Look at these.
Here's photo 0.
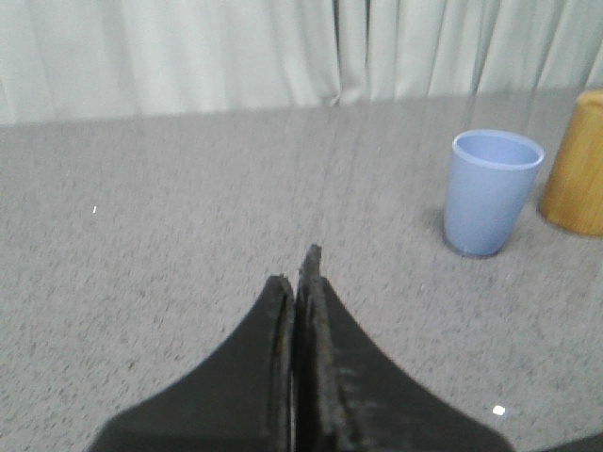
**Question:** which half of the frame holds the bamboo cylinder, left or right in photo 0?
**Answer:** Right.

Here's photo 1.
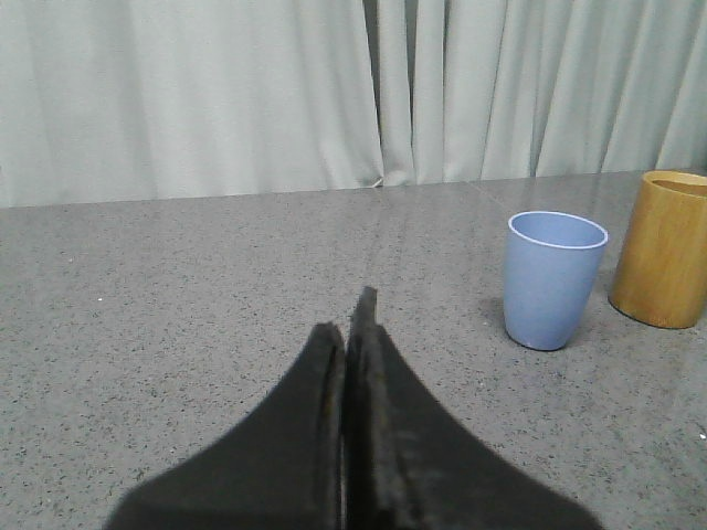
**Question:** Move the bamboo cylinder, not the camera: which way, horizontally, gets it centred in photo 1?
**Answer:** Left.

